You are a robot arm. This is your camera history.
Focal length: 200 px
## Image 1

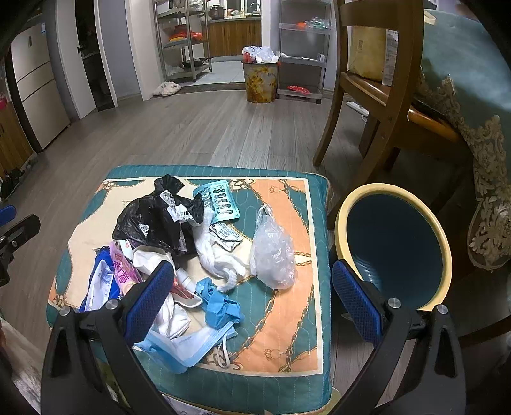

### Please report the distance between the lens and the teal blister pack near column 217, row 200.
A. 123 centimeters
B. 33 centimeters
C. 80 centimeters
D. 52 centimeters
B

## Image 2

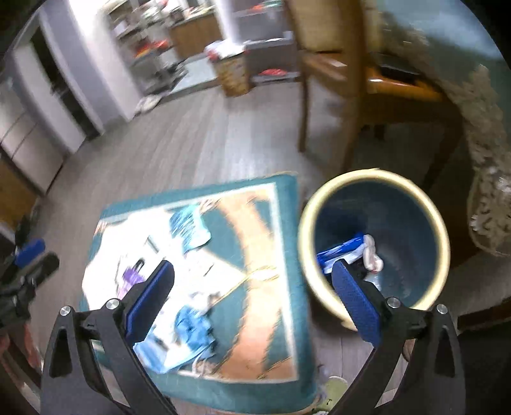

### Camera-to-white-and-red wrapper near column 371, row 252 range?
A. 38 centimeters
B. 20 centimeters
A

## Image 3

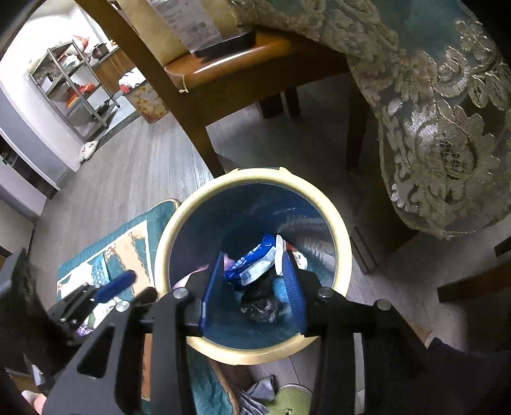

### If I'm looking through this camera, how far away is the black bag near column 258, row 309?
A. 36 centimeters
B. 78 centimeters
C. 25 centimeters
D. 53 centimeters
A

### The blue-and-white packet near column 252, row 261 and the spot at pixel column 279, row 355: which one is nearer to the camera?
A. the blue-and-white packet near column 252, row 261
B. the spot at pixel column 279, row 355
B

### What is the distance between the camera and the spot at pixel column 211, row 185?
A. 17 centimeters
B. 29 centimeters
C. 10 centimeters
B

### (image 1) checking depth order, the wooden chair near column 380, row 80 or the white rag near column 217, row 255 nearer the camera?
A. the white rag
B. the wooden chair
A

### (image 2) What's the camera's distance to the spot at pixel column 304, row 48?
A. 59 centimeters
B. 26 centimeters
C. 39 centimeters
C

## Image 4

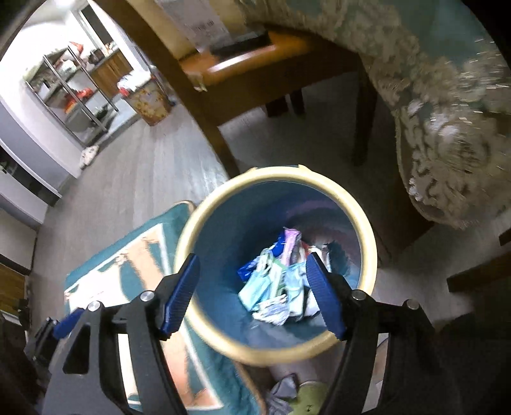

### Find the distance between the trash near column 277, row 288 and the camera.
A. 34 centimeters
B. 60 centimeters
A

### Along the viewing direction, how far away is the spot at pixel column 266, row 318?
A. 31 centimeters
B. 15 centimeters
A

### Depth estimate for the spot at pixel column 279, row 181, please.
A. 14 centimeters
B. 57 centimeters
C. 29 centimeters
C

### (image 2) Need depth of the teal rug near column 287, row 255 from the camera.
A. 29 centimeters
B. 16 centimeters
A

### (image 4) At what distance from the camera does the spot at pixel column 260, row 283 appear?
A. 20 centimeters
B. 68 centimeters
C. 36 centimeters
C

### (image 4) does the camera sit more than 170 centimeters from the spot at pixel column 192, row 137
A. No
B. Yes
A

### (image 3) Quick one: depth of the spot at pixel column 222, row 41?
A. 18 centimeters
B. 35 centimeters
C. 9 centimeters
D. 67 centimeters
A

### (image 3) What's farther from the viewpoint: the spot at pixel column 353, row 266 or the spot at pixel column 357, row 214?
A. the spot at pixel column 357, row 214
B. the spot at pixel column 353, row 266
A

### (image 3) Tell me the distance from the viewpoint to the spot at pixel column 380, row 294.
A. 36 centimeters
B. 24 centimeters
A

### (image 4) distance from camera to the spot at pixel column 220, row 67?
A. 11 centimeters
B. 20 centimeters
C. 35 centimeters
B

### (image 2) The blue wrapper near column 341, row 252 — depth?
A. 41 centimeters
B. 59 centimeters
A

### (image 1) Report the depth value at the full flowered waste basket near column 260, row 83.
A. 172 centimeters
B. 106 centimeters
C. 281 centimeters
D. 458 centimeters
B

